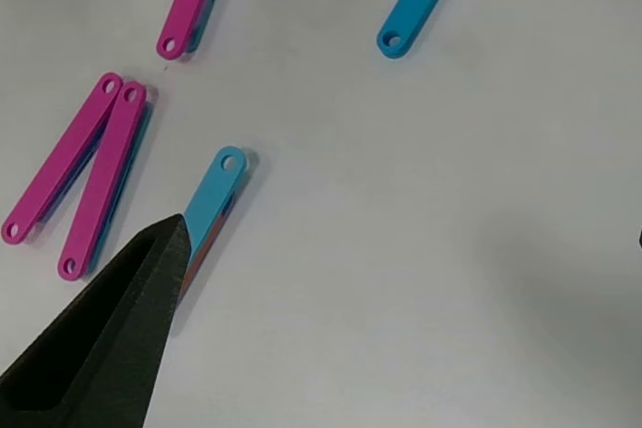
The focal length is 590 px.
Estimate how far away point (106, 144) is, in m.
0.364
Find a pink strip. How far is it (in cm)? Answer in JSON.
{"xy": [58, 168], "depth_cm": 37.5}
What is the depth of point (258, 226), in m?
0.333
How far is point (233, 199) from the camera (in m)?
0.341
